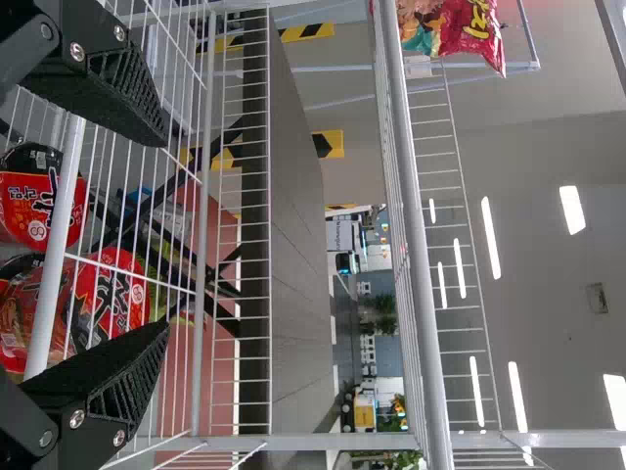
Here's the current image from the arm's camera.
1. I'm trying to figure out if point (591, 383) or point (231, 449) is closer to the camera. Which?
point (231, 449)
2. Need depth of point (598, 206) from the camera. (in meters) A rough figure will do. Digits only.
2.3
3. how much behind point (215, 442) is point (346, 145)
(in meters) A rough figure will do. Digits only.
1.3
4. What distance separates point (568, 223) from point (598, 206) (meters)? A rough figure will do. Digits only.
0.2
